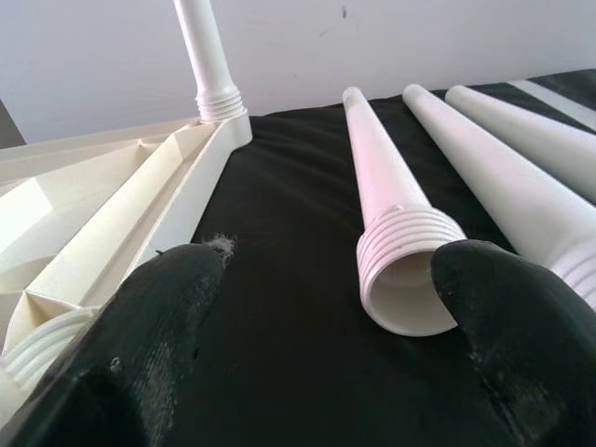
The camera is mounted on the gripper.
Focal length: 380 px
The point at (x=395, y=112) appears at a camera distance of 488 millimeters.
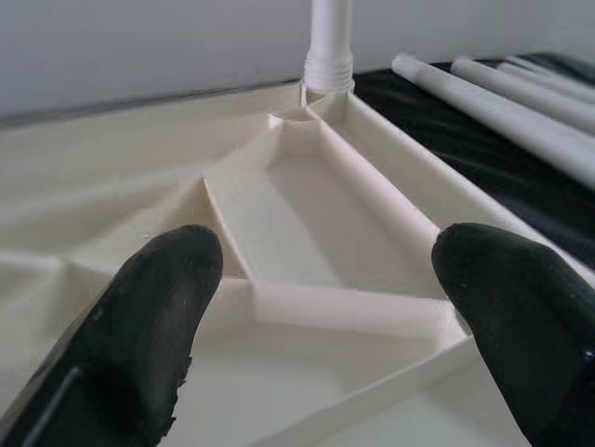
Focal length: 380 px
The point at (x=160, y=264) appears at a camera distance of 72 millimeters.
